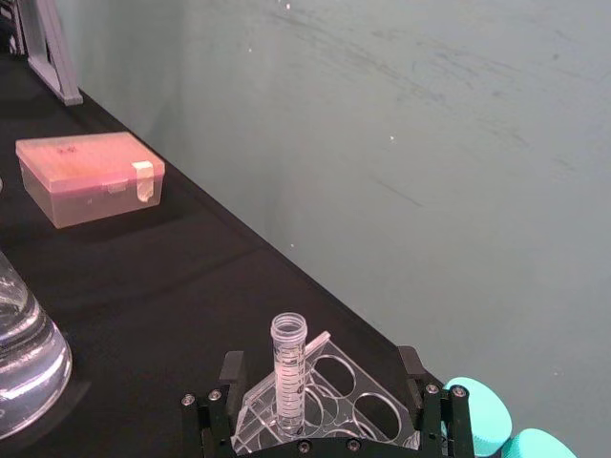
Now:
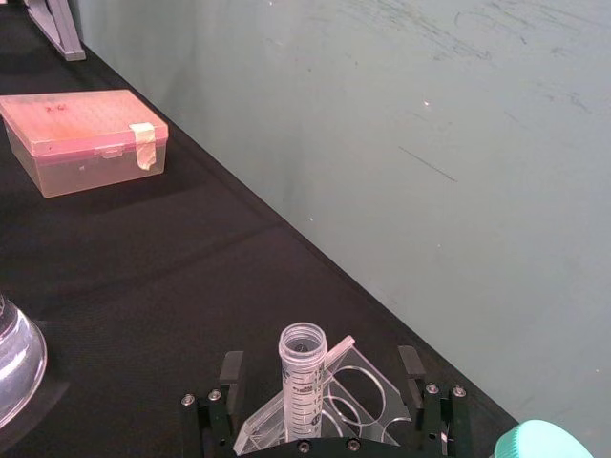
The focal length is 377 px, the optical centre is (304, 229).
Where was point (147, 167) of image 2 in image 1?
[145, 199]
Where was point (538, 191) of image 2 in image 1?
[492, 213]
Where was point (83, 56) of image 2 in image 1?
[81, 101]
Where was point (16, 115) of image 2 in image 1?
[33, 157]
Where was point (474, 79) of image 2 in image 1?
[432, 117]
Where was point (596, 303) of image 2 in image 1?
[548, 311]
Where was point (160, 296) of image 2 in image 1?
[163, 310]
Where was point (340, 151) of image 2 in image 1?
[317, 181]
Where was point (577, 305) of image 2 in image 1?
[533, 314]
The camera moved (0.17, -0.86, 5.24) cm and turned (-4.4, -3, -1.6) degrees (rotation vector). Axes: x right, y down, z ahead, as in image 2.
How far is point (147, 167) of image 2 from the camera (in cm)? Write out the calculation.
Match in image 1: (145, 199)
Lens distortion: small
Corrected for the turn = (145, 199) rotated by (4.4, 3, 1.6) degrees = (168, 166)
Parallax in x = 168 − 147 = 21 px
Pixels from centre = 168 − 304 = -136 px
Depth = (focal length × move right − pixels from centre × move ahead) / parallax = (377 × 0.17 − (-136) × 5.24) / 21 = (64.09 − (-712.64)) / 21 = 776.73 / 21 = 37.0 cm
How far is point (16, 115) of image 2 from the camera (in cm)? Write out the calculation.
Match in image 1: (33, 157)
Lens distortion: small
Corrected for the turn = (33, 157) rotated by (4.4, 3, 1.6) degrees = (60, 122)
Parallax in x = 60 − 16 = 44 px
Pixels from centre = 60 − 304 = -244 px
Depth = (focal length × move right − pixels from centre × move ahead) / parallax = (377 × 0.17 − (-244) × 5.24) / 44 = (64.09 − (-1278.56)) / 44 = 1342.65 / 44 = 30.5 cm
